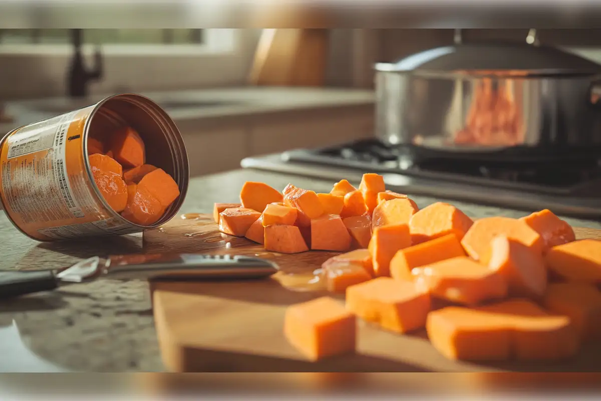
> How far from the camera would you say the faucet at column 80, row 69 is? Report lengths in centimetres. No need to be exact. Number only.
284
